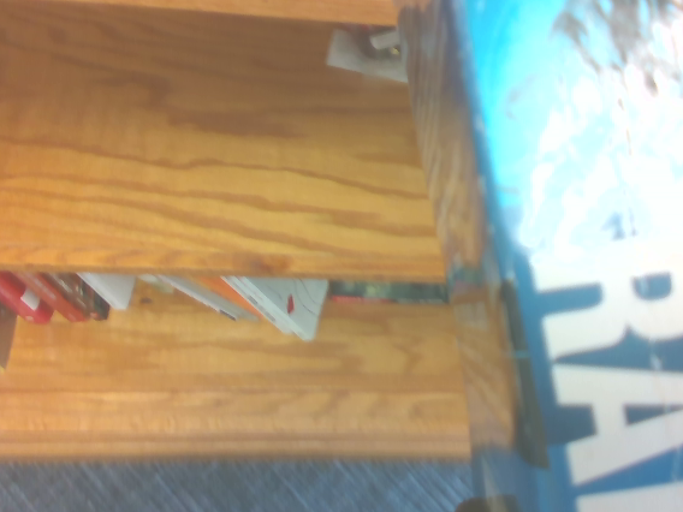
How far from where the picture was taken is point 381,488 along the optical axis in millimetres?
1059

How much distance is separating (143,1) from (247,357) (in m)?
0.698

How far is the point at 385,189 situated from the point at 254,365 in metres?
0.395

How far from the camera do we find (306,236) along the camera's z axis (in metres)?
0.687

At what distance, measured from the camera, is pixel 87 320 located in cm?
100.6

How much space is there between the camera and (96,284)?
946mm

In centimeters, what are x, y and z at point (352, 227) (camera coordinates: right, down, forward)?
(1.1, -2.7, 69.7)

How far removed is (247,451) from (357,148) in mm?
487

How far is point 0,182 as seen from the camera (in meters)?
0.674

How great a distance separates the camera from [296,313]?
98.5 centimetres

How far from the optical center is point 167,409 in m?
0.974

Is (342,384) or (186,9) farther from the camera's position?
(342,384)

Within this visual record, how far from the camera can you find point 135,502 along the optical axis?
40.10 inches

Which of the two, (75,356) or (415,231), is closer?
(415,231)

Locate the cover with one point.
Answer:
(619, 255)

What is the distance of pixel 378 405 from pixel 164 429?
0.931 feet

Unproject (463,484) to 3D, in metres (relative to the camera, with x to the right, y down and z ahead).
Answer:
(0.178, 0.333, 1.073)

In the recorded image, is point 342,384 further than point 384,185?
Yes
